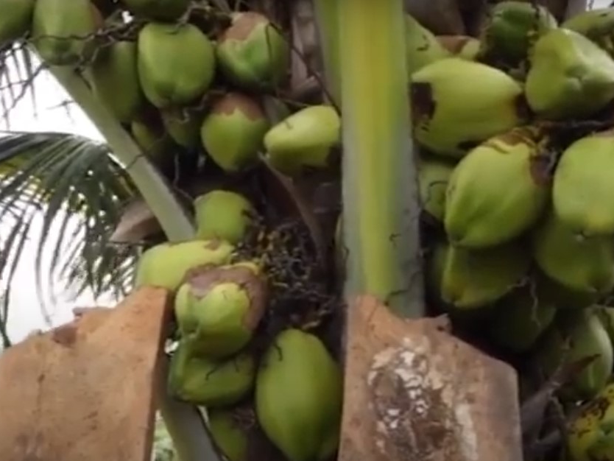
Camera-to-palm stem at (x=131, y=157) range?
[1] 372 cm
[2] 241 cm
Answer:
[1]
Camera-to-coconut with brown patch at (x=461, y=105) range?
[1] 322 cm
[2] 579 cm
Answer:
[1]
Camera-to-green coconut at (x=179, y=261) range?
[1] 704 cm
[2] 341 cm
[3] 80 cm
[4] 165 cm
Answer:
[2]
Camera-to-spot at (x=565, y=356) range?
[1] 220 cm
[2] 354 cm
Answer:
[2]
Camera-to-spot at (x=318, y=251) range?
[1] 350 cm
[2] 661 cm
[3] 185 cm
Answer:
[1]
